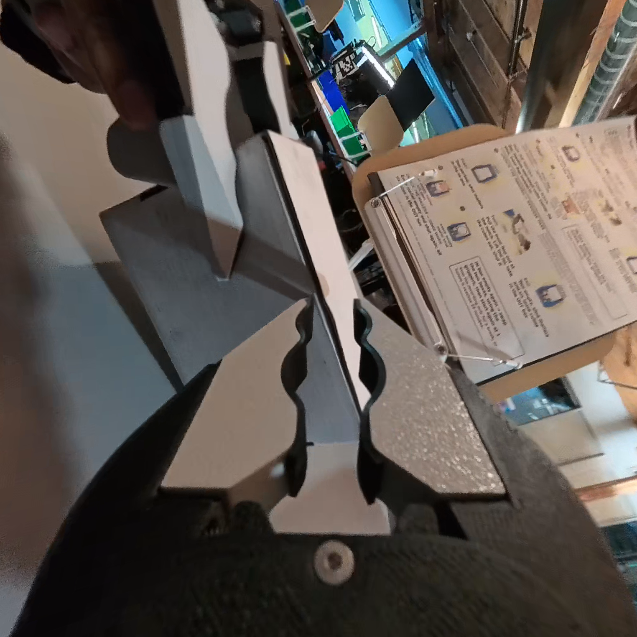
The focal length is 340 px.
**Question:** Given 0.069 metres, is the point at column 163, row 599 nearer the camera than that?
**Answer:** Yes

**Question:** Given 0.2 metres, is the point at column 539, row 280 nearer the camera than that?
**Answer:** No

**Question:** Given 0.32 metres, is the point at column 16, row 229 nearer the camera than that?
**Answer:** Yes

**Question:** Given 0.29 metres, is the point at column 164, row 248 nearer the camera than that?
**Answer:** Yes

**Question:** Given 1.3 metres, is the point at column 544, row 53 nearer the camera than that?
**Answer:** No

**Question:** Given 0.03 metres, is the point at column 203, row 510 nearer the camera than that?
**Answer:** No

